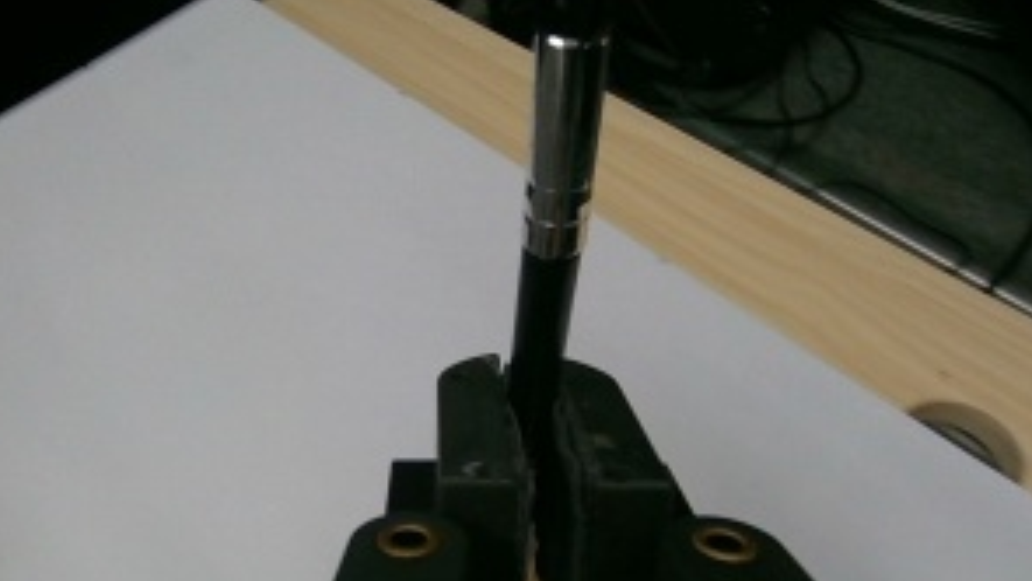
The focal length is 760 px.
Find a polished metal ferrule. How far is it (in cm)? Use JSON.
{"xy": [571, 57], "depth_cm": 6.9}
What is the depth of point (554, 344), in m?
0.090
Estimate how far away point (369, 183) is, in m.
0.428
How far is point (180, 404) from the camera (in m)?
0.367
